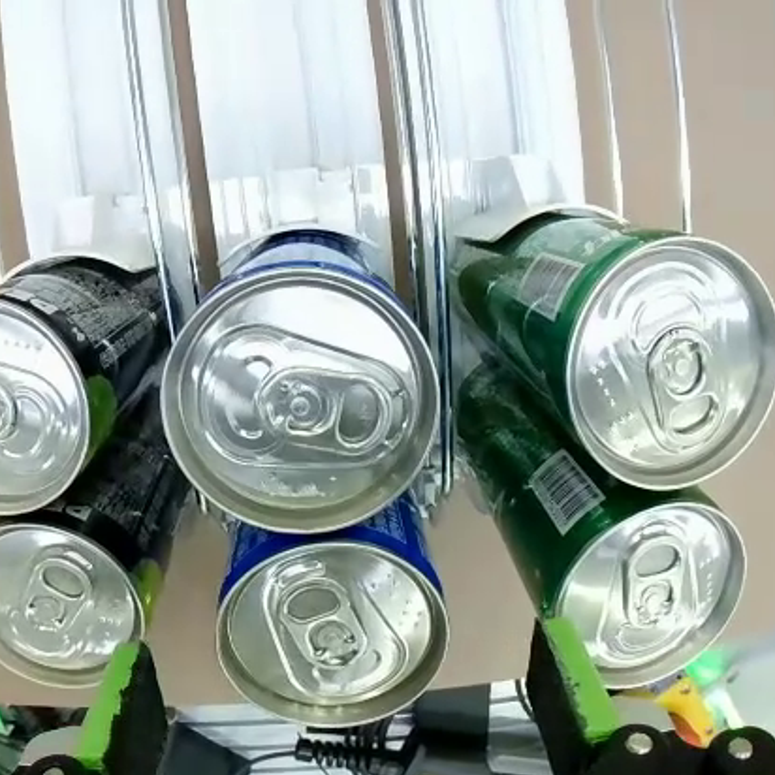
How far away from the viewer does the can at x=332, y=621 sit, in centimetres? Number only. 14.1
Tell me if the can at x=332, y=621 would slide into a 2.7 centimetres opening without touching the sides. no
